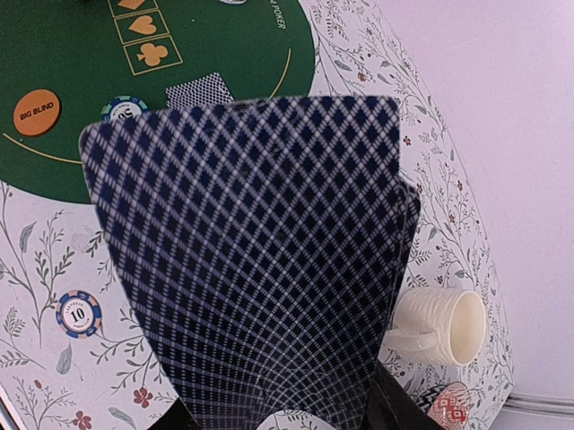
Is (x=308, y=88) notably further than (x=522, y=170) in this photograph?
No

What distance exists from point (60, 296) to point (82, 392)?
3.29 inches

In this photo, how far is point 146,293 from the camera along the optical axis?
47mm

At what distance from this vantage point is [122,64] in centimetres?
25.2

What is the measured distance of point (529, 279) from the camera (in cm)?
43.5

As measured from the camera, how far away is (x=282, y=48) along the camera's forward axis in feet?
1.15

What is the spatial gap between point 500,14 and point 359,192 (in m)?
0.53

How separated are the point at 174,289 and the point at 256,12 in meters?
0.41

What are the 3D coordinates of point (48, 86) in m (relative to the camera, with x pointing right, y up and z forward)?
(-0.230, 0.122, 0.212)

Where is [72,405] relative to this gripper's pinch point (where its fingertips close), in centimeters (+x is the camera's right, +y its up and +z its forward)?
(-18.3, -10.9, 8.3)

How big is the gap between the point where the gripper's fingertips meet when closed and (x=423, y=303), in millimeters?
276

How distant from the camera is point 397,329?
1.064 ft

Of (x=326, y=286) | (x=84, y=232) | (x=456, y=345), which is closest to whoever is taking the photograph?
(x=326, y=286)

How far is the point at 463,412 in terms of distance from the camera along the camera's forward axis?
0.32 m

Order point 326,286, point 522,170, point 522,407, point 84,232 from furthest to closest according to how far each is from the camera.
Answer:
point 522,407 > point 522,170 > point 84,232 > point 326,286

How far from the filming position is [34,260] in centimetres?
18.9

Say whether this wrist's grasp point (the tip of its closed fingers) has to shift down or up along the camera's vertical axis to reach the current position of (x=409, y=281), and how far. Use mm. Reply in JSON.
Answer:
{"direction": "down", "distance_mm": 37}

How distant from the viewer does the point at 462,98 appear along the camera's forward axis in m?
0.45

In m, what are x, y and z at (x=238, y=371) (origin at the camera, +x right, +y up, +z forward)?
(-0.012, -0.037, 0.065)

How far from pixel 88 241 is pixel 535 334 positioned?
2.405 feet

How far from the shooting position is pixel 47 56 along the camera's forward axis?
0.21m

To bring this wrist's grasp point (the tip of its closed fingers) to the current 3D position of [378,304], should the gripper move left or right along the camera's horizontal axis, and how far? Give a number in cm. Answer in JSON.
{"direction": "right", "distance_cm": 1.9}

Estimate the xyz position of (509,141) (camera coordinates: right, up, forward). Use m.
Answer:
(0.367, 0.118, 0.406)

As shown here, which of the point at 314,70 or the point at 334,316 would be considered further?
the point at 314,70

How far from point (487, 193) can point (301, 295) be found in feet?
1.79

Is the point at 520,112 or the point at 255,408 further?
the point at 520,112

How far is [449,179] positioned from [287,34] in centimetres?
34.3
